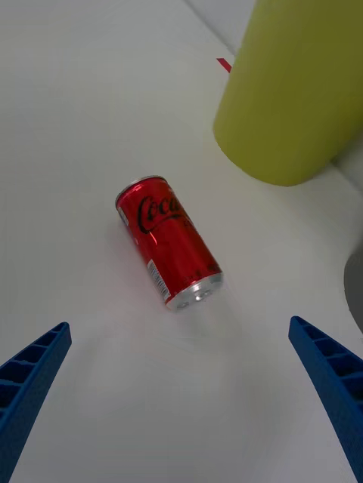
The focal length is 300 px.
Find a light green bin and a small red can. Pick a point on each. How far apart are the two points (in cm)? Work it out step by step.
Light green bin: at (297, 83), depth ≈ 26.9 cm
Small red can: at (168, 241), depth ≈ 22.5 cm
Offset across the image ≈ 18.6 cm
Depth offset = 26.9 - 22.5 = 4.4 cm
Straight-line distance = √(offset across the image² + depth offset²) = √(18.6² + 4.4²) = 19.1 cm
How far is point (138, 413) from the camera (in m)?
0.205
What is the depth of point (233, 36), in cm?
52.0
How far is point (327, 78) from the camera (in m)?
0.254
